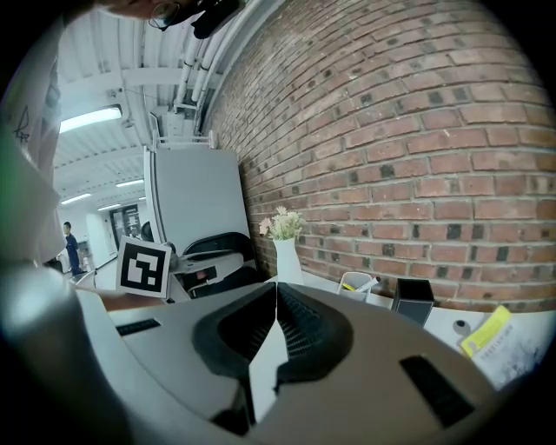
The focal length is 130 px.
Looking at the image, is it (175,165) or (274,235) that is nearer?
(274,235)

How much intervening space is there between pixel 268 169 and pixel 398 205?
2.005ft

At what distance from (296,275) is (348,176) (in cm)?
37.9

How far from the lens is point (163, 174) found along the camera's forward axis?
53.0cm

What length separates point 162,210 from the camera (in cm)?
53.4

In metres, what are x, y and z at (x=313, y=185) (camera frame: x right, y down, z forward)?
(0.135, -0.138, 0.501)

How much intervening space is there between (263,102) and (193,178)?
58.4cm

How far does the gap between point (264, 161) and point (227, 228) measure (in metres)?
0.45

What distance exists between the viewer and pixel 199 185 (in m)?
0.66

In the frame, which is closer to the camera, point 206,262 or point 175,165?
point 206,262

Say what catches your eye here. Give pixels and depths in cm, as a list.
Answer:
- vase (287, 262): 43.7 cm

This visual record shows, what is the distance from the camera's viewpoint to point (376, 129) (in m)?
0.28

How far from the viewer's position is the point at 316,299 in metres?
0.08

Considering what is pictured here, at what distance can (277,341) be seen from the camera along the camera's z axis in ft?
0.93

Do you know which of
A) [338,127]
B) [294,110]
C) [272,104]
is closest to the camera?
[338,127]

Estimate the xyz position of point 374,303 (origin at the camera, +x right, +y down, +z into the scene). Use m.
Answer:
(0.308, 0.268, 0.324)

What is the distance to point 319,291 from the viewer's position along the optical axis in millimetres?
90

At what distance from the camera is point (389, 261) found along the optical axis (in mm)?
331
